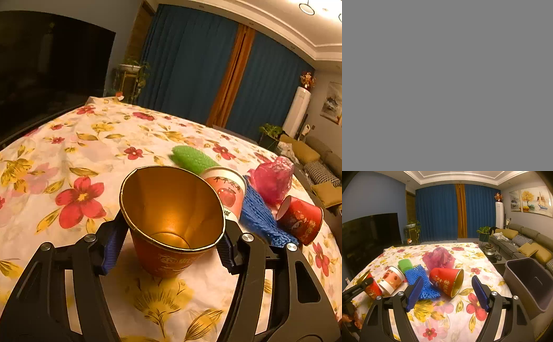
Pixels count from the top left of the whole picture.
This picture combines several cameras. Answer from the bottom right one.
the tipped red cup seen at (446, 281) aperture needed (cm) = 9
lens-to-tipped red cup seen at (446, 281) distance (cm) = 20
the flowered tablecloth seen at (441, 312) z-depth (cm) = 16
